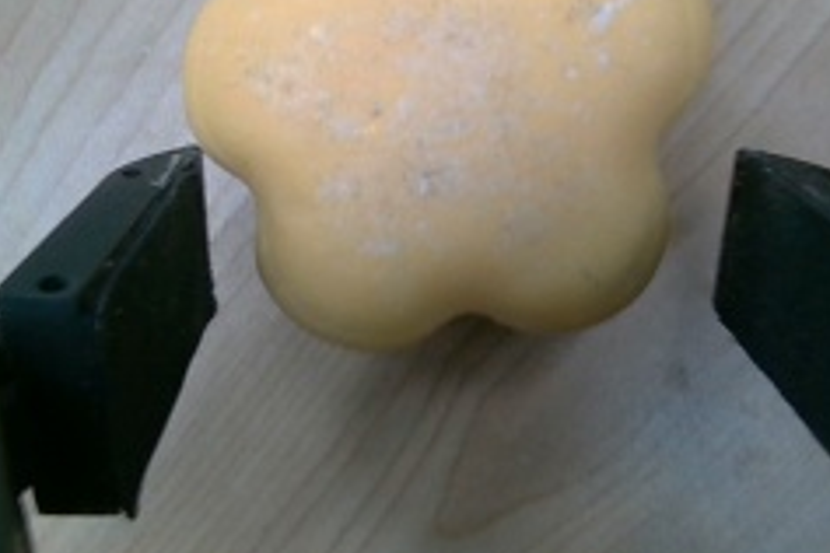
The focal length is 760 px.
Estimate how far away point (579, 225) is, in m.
0.08
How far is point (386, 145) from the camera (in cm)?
7.2
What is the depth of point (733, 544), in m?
0.12
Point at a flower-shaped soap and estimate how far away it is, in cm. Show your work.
Location: (443, 71)
Endpoints: (195, 34), (656, 152)
Size in the image = sqrt((656 - 195)**2 + (152 - 34)**2) = 476 px
Physical size ~ 4.7 cm
Depth = focal length * physical size / size in the image = 760 * 4.7 / 476 = 7.5 cm
